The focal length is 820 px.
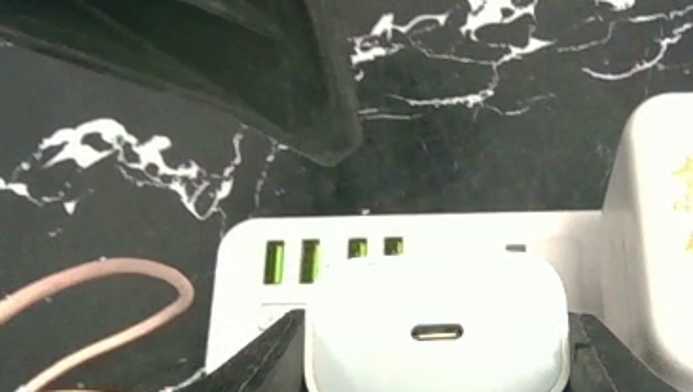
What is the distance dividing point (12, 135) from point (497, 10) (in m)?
0.164

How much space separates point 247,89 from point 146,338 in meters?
0.109

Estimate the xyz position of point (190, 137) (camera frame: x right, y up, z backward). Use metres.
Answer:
(-0.049, 0.018, -0.276)

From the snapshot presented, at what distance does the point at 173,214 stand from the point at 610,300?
146 millimetres

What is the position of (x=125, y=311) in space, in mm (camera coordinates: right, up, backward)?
(-64, -34, -254)

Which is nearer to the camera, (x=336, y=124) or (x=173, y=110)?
(x=336, y=124)

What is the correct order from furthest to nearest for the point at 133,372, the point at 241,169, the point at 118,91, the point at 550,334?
the point at 118,91 → the point at 241,169 → the point at 133,372 → the point at 550,334

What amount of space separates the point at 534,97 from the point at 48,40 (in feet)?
0.509

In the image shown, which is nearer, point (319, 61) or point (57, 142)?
point (319, 61)

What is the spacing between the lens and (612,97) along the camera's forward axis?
254 mm

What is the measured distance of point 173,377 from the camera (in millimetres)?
243

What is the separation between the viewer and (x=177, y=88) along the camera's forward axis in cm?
16.5

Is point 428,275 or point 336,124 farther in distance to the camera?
point 336,124

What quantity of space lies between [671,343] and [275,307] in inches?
4.29

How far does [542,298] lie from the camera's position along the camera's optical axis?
0.428ft

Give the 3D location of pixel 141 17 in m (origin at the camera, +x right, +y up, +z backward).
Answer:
(-0.036, 0.032, -0.159)

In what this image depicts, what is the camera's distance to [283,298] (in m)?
0.214

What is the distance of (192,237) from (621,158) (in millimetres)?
146

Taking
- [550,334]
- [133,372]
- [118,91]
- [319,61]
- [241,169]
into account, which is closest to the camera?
[550,334]

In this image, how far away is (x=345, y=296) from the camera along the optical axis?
0.134m

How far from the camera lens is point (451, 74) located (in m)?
0.268

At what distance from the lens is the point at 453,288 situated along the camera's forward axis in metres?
0.133

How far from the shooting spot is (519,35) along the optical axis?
270 mm
